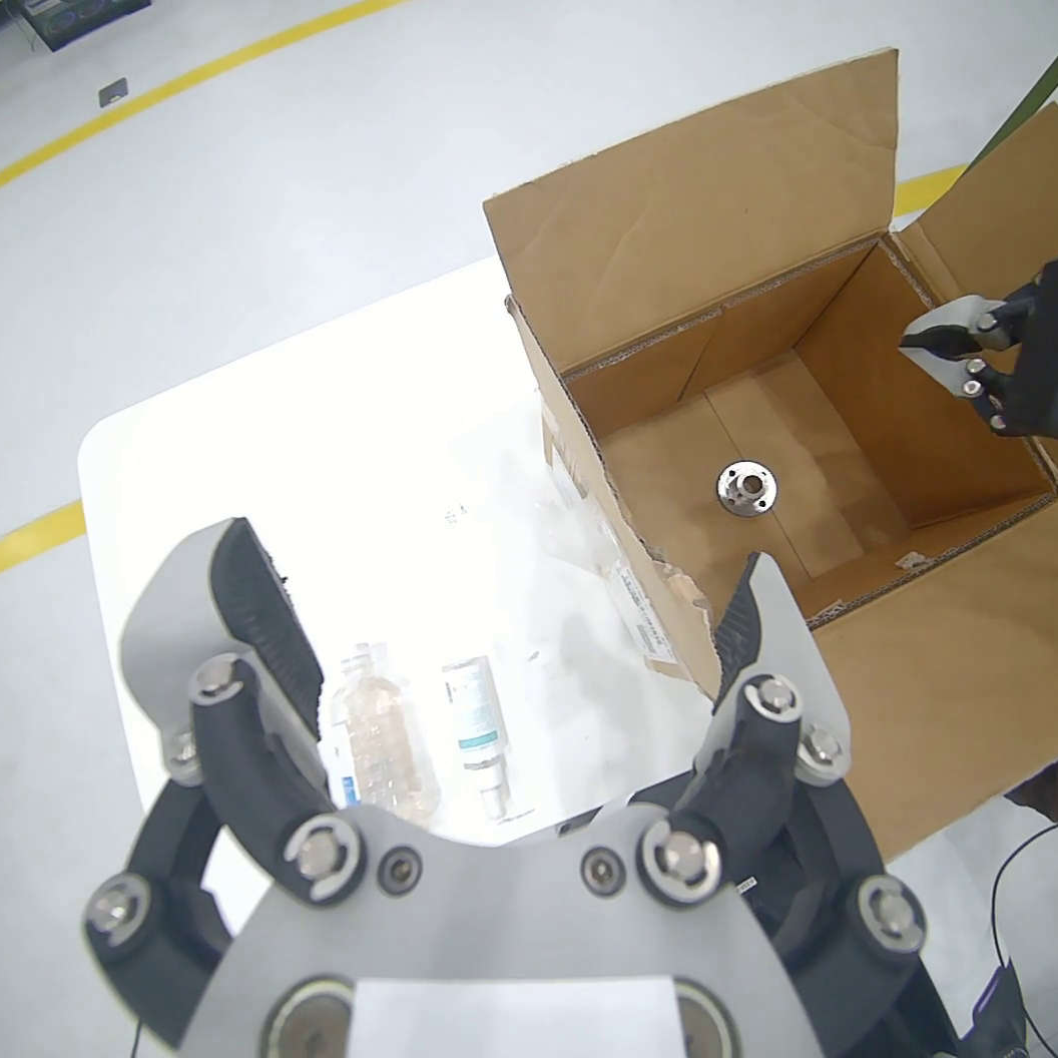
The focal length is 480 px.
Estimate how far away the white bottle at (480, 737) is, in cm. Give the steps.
True size ≈ 14.5 cm
Edges: (464, 660), (498, 820)
Size in pixels = √((498 - 464)² + (820 - 660)²) = 164 px
Depth = focal length · true size / size in pixels = 480 · 14.5 / 164 = 42.4 cm
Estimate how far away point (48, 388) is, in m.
1.177
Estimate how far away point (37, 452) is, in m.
1.157
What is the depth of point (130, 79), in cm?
135.1
